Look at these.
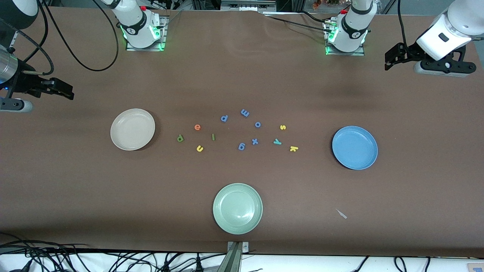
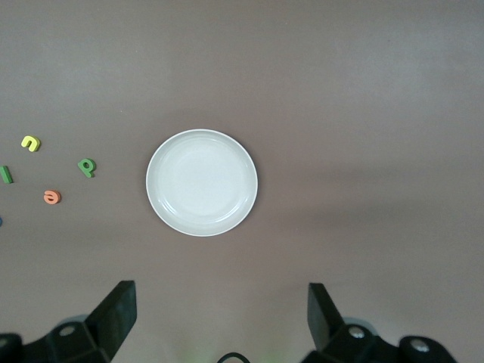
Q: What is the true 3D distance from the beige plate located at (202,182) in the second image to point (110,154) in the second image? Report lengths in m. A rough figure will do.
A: Best guess: 0.17 meters.
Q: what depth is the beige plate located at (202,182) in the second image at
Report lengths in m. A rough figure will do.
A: 0.54 meters from the camera.
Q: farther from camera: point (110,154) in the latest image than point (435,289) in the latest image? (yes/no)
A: No
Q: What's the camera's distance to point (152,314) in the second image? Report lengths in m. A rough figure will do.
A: The depth is 0.61 meters.
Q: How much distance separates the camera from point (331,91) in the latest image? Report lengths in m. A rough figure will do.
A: It's roughly 0.52 meters from the lens.
